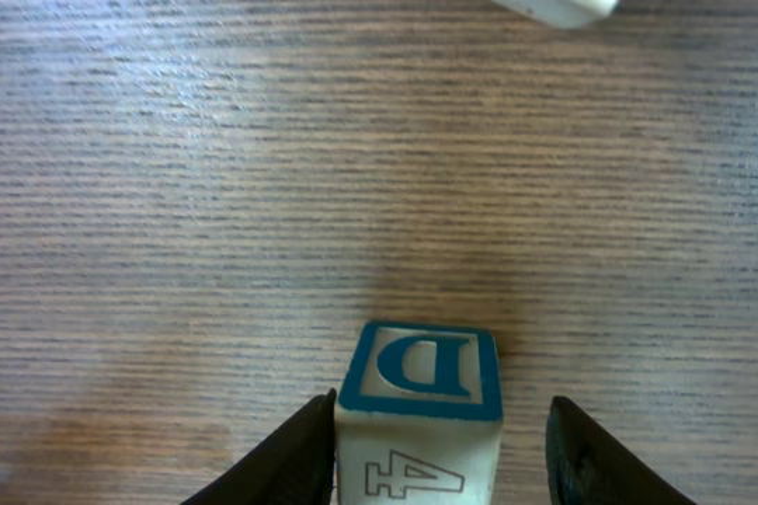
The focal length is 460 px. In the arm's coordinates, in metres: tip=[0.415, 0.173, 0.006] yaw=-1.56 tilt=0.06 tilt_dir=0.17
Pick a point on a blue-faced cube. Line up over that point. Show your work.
Blue-faced cube: pixel (420, 401)
Where the gripper would land: (441, 418)
Gap right in the image ≈ -0.004 m
Gap up in the image ≈ 0.012 m
Image right, in the arm's axes = (cos(yaw), sin(yaw)) = (cos(-1.56), sin(-1.56)) = (0.011, -1.000)
Image up, in the arm's axes = (-sin(yaw), cos(yaw)) = (1.000, 0.011)
Move = gap right · image right + gap up · image up = -0.004 · (0.011, -1.000) + 0.012 · (1.000, 0.011) = (0.012, 0.004) m
New position = tip + move = (0.415, 0.173) + (0.012, 0.004) = (0.427, 0.177) m
Length of the move = √(0.012² + 0.004²) = 0.013 m
Lined up before the move (within 0.02 m)? 0.013 < 0.02, so yes
